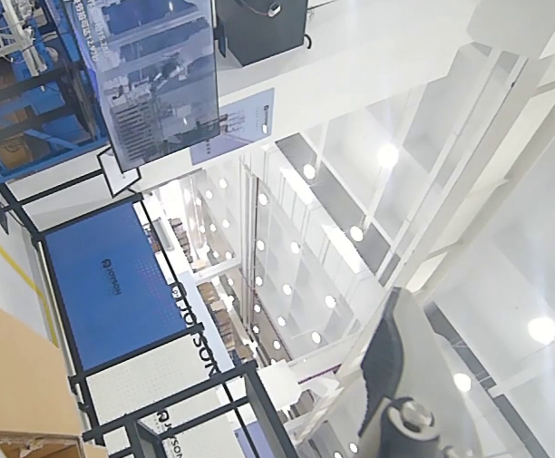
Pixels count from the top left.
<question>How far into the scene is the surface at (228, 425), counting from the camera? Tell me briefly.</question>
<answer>Somewhere near 309 cm.</answer>
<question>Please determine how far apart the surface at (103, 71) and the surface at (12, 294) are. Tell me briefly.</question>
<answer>roughly 161 cm</answer>
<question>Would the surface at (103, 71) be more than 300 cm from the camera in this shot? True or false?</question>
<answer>false</answer>
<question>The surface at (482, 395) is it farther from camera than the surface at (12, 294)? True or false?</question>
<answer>true</answer>
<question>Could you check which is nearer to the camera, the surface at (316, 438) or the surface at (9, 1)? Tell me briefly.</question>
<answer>the surface at (9, 1)</answer>
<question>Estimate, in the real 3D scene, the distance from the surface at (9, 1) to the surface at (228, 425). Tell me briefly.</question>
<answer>Looks like 317 cm.</answer>
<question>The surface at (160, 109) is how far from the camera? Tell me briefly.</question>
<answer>About 289 cm.</answer>
